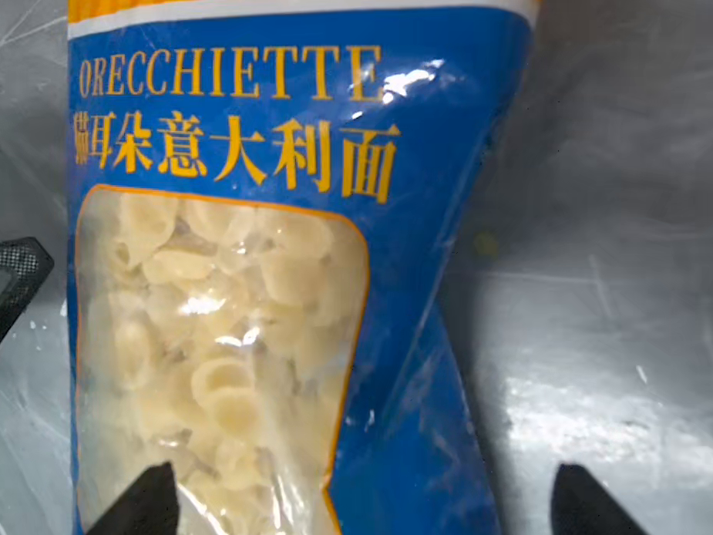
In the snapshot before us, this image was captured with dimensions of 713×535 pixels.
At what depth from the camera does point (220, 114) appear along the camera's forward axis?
0.125 m

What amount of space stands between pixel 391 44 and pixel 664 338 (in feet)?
0.320

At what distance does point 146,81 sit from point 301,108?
0.052m

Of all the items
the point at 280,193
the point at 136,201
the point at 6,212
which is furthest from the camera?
the point at 6,212

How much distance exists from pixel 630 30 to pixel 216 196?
0.110 metres

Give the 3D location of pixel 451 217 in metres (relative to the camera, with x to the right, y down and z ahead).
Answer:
(0.021, -0.011, 0.115)

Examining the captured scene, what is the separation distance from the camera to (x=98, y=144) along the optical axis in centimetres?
14.8

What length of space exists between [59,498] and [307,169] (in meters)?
0.275

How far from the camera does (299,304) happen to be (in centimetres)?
12.2

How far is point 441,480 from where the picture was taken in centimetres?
14.0

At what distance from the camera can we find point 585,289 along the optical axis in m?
0.141

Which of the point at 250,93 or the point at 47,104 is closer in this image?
the point at 250,93

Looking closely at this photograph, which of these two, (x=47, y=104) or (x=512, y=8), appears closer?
(x=512, y=8)

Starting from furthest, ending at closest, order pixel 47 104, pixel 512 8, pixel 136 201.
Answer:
pixel 47 104 → pixel 136 201 → pixel 512 8

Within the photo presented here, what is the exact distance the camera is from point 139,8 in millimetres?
137

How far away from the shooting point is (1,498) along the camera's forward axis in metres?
0.335

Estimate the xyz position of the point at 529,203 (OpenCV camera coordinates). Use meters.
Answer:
(0.048, -0.018, 0.143)

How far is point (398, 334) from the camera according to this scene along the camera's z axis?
0.122 meters

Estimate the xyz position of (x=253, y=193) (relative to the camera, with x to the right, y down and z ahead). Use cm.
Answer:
(-2.4, -1.7, 12.2)

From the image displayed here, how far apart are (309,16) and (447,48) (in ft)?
0.110

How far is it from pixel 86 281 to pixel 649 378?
160 mm

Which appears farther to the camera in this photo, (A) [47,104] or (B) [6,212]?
(B) [6,212]

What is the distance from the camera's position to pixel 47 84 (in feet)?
0.812
